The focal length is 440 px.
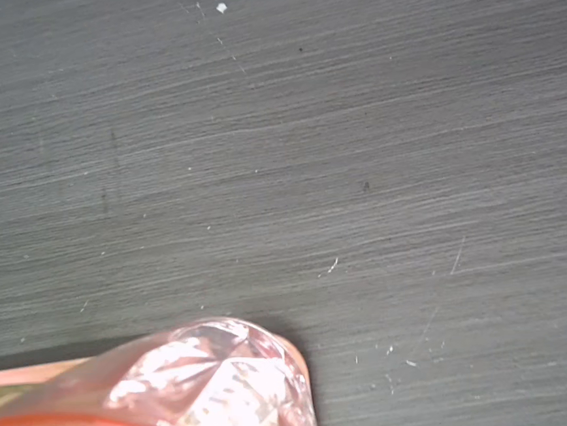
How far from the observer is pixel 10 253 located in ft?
1.288

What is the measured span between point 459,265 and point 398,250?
46 millimetres

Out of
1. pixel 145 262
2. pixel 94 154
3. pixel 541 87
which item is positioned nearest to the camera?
pixel 541 87

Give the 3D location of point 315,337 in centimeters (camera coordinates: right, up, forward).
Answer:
(2.5, -8.9, 32.2)

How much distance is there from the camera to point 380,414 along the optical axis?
30.0cm

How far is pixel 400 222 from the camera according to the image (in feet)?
1.059

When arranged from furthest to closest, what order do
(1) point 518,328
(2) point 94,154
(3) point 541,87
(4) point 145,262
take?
(2) point 94,154 > (4) point 145,262 > (3) point 541,87 > (1) point 518,328

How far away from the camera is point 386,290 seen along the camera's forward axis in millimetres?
316

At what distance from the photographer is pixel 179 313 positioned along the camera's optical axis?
0.350 meters

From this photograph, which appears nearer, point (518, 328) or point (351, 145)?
point (518, 328)

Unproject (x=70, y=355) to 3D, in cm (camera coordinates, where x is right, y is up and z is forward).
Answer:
(-16.8, -10.9, 36.5)

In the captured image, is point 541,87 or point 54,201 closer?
point 541,87

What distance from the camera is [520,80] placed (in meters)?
0.322

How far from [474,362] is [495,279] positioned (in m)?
0.059

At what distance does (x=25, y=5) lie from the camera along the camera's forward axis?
42.9cm

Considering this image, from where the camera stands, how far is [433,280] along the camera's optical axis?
1.014ft

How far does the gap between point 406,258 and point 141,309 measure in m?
0.210

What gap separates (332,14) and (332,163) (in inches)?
4.31

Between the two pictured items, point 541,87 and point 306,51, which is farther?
point 306,51

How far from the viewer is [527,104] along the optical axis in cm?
31.7

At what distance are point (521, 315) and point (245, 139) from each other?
0.244 m

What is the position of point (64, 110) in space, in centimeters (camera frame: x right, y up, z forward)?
(-17.4, 7.3, 40.3)

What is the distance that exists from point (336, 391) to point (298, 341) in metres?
0.046
